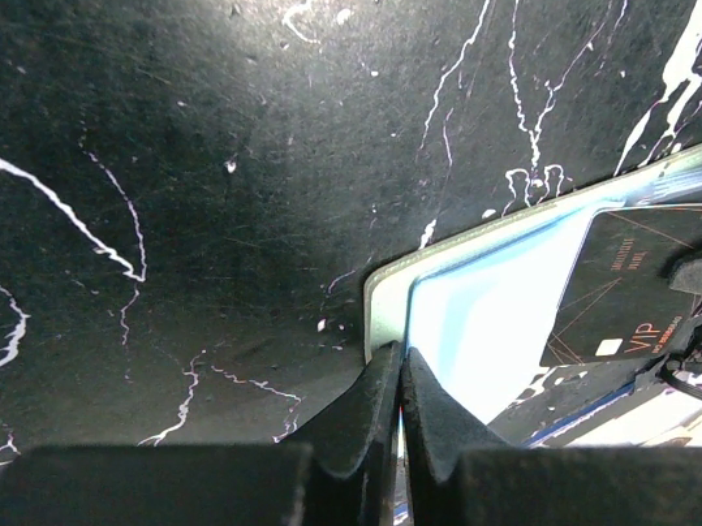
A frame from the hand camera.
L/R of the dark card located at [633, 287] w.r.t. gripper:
Right
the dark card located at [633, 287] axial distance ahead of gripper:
0.03 metres
